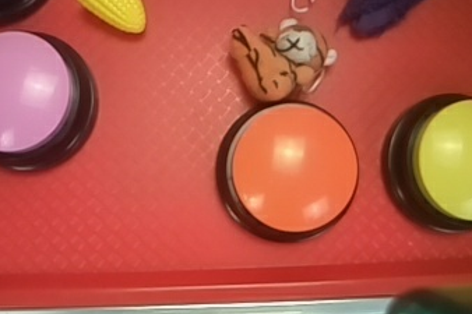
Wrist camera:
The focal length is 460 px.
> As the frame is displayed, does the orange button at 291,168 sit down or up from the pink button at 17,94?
down
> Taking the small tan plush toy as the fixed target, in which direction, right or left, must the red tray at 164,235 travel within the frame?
right
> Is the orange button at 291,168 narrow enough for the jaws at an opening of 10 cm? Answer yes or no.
yes
